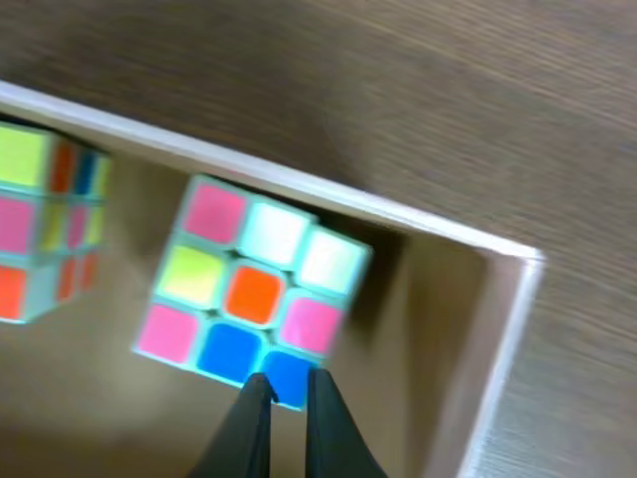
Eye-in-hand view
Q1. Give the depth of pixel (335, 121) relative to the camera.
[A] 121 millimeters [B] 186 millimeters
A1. B

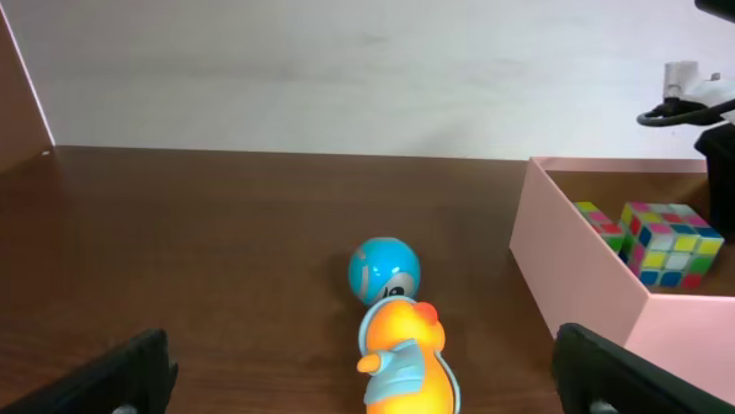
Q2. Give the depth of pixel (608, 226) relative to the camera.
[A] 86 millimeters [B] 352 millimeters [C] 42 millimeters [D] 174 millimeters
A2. B

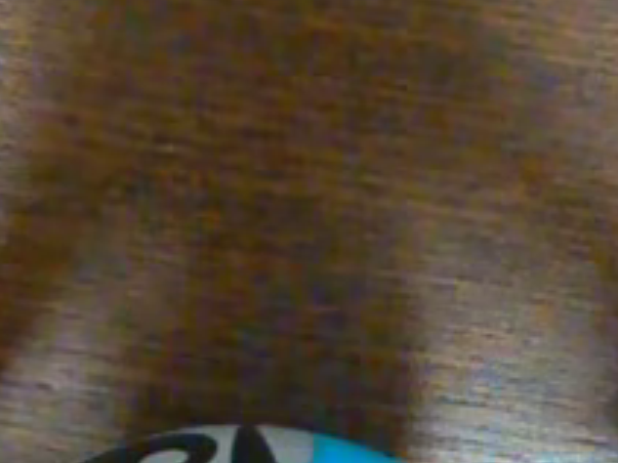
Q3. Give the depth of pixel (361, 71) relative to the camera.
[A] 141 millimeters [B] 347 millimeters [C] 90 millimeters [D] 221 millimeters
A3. C

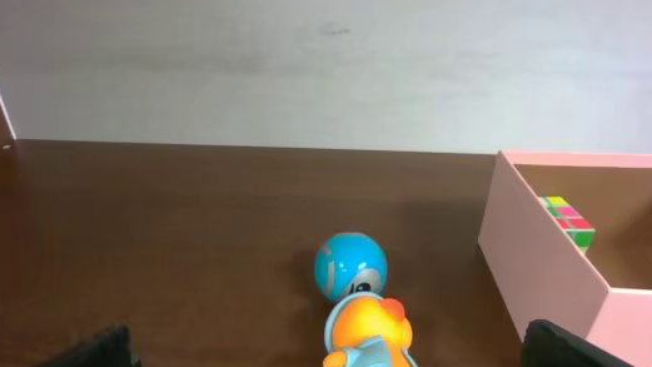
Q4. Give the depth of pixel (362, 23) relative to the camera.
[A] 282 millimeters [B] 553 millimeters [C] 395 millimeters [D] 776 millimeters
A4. B

